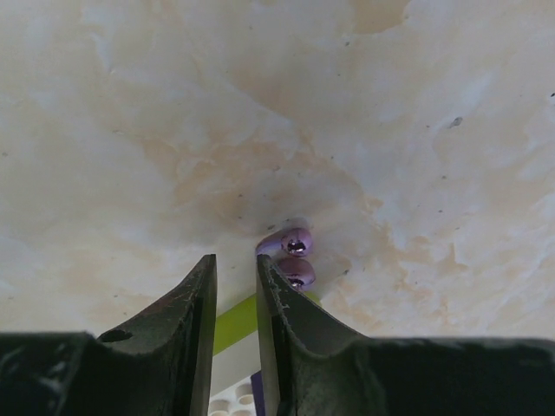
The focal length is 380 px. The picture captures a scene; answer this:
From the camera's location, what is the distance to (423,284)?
0.212m

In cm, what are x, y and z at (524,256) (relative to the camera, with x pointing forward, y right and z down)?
(21.8, 13.6, 2.7)

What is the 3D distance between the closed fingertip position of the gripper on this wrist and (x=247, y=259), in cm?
2.1

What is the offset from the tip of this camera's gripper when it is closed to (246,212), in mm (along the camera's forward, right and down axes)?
(5, 4, -20)

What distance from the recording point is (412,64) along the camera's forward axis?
0.132 meters

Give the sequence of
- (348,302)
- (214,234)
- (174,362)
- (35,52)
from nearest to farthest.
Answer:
(174,362) → (35,52) → (214,234) → (348,302)

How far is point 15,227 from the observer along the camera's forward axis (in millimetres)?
131

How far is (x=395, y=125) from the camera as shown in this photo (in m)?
0.145

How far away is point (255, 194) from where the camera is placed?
14.8cm

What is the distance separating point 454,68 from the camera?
0.450 ft

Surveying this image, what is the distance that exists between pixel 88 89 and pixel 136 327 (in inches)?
2.98

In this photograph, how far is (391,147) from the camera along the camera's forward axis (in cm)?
15.1

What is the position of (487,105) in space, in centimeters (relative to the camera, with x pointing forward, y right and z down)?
(15.0, 8.0, -3.9)

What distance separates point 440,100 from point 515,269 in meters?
0.133

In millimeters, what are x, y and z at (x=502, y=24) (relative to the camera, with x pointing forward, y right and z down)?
(132, 75, -62)

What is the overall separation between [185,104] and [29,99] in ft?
0.153

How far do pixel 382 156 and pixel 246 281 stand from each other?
0.083 metres

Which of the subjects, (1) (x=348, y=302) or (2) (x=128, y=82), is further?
(1) (x=348, y=302)

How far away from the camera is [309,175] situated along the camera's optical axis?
0.150 metres

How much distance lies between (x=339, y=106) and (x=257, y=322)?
10.1cm

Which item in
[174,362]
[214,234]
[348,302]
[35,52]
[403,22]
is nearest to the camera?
[174,362]

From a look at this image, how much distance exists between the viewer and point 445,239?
0.193 m

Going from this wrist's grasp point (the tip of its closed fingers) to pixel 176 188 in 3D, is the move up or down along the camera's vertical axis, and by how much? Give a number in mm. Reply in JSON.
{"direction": "up", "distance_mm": 29}

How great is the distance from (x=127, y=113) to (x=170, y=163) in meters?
0.022

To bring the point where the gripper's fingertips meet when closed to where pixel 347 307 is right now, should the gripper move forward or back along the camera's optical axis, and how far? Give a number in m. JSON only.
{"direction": "forward", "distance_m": 0.060}

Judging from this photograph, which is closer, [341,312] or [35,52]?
[35,52]

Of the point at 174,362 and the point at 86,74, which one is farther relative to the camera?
the point at 86,74
